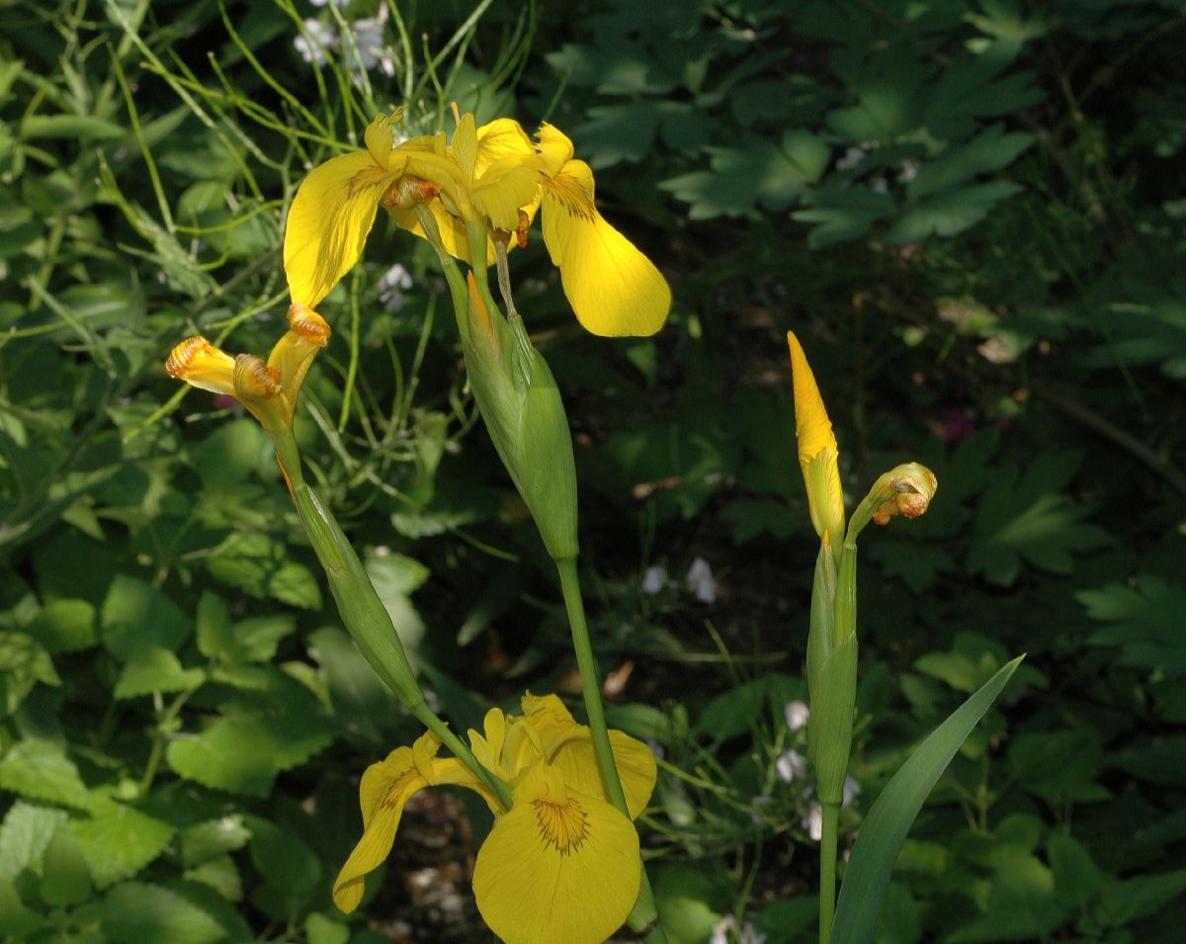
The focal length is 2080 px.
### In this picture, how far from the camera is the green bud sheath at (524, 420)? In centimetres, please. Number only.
43.9

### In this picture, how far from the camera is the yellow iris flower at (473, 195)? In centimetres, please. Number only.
44.6

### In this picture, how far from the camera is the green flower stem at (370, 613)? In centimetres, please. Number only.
44.3

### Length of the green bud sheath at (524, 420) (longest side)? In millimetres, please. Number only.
61

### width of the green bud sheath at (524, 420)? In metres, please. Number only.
0.016

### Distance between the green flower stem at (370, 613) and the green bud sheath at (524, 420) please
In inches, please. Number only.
2.1

